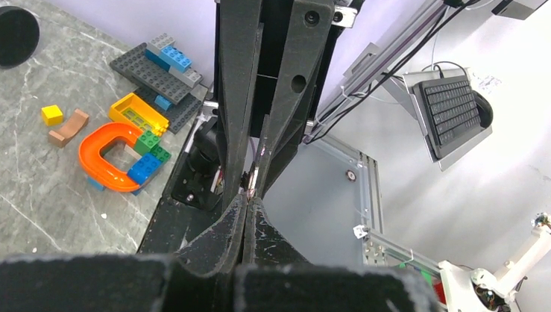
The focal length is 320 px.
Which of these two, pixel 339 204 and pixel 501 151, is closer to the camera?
pixel 339 204

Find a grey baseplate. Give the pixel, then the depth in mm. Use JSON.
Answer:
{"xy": [160, 76], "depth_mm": 707}

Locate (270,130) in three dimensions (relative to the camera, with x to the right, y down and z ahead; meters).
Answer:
(-0.003, -0.013, 0.173)

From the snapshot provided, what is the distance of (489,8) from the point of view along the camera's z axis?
20.43 inches

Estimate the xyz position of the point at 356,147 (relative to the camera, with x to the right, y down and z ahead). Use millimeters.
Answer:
(288, -30, 1162)

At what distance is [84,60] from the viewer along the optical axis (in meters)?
0.679

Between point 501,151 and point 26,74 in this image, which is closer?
point 26,74

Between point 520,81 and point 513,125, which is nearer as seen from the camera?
point 520,81

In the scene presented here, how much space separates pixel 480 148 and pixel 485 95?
0.253 metres

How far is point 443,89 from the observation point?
2.176 feet

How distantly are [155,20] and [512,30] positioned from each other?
892mm

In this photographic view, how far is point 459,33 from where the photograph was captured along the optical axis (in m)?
0.850

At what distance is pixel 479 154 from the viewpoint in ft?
3.882

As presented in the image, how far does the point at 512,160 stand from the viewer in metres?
1.193

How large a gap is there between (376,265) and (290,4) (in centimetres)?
77.6

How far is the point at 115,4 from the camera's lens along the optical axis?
74.3cm

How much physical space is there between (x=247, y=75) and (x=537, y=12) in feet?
3.146

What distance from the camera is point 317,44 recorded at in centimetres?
17.0
